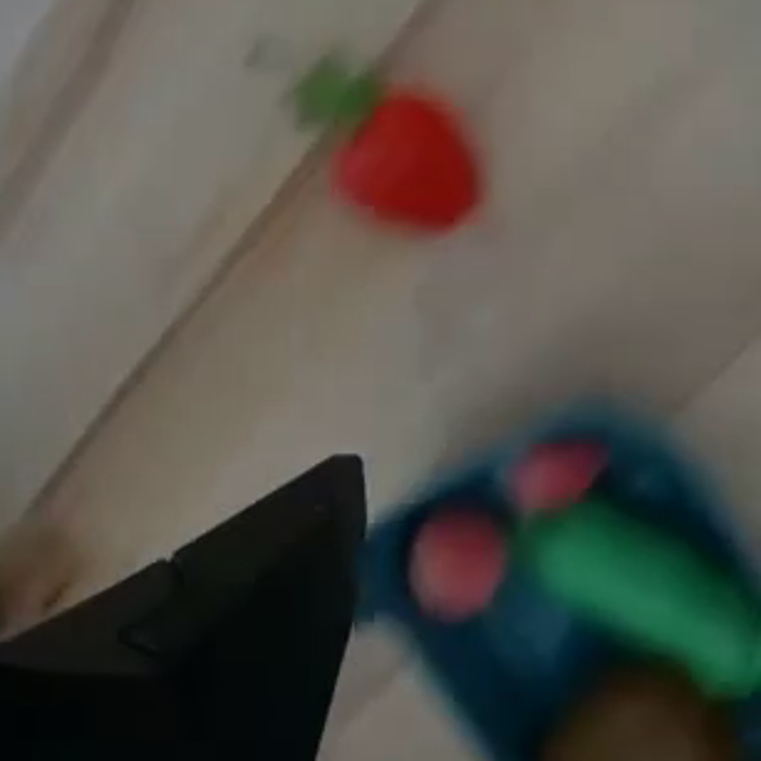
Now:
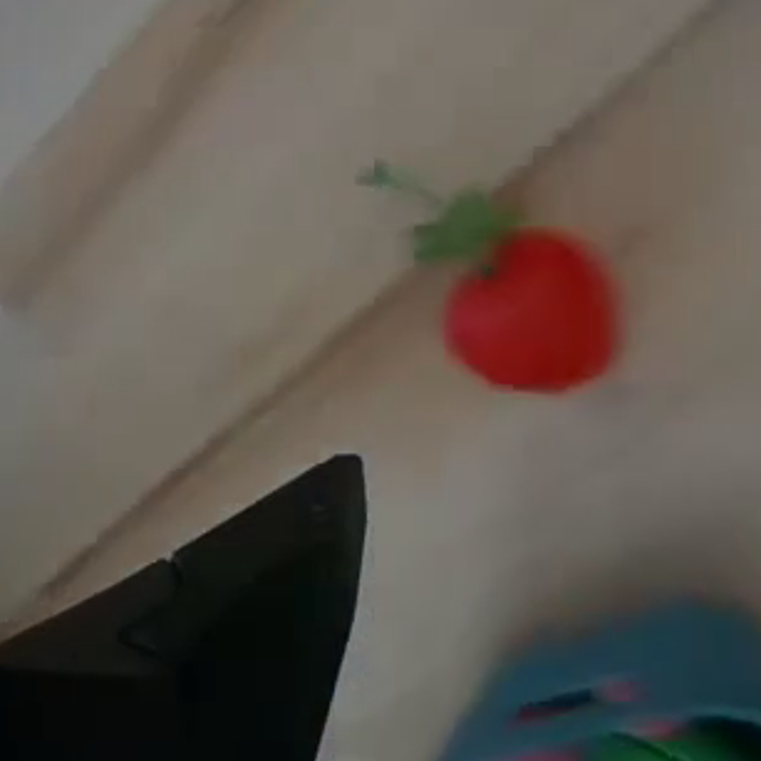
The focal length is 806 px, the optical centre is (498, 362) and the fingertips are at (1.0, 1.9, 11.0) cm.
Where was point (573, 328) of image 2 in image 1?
[445, 181]
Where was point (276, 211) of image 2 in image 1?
[195, 112]
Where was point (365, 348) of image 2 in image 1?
[285, 222]
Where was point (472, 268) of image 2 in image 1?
[358, 135]
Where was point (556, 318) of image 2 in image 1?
[430, 174]
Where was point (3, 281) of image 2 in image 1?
out of view
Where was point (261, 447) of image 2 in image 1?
[213, 326]
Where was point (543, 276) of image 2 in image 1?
[416, 138]
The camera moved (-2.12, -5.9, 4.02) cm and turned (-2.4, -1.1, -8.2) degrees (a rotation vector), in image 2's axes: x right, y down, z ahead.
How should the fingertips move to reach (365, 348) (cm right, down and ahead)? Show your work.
In image 1: (285, 222)
Lens distortion: small
Without the rotation = (285, 222) rotated by (2.4, 1.1, 8.2) degrees = (324, 160)
Parallax in y = 160 - 348 = -188 px
Pixels from centre = 160 - 362 = -202 px
Depth = (focal length × move down - pixels from centre × move ahead) / parallax = (806 × (-5.9) - (-202) × 4.02) / (-188) = (-4755.4 - (-812.04)) / (-188) = -3943.36 / (-188) = 21.0 cm
Right of the camera = (x - centre x) × depth / focal length = (365 - 498) × 21.0 / 806 = -3.5 cm
Down from the camera = (y - centre y) × depth / focal length = (348 - 362) × 21.0 / 806 = -0.4 cm
From the fingertips = (right, down, depth) - fingertips = (-3.5, -0.4, 21.0) - (1.0, 1.9, 11.0) = (-4.5, -2.3, 10.0) cm
Between the fingers? no
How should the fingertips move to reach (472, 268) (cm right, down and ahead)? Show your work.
In image 1: (358, 135)
Lens distortion: small
Without the rotation = (358, 135) rotated by (2.4, 1.1, 8.2) degrees = (409, 82)
Parallax in y = 82 - 268 = -186 px
Pixels from centre = 82 - 362 = -280 px
Depth = (focal length × move down - pixels from centre × move ahead) / parallax = (806 × (-5.9) - (-280) × 4.02) / (-186) = (-4755.4 - (-1125.6)) / (-186) = -3629.8 / (-186) = 19.5 cm
Right of the camera = (x - centre x) × depth / focal length = (472 - 498) × 19.5 / 806 = -0.6 cm
Down from the camera = (y - centre y) × depth / focal length = (268 - 362) × 19.5 / 806 = -2.3 cm
From the fingertips = (right, down, depth) - fingertips = (-0.6, -2.3, 19.5) - (1.0, 1.9, 11.0) = (-1.6, -4.2, 8.5) cm
Between the fingers? no
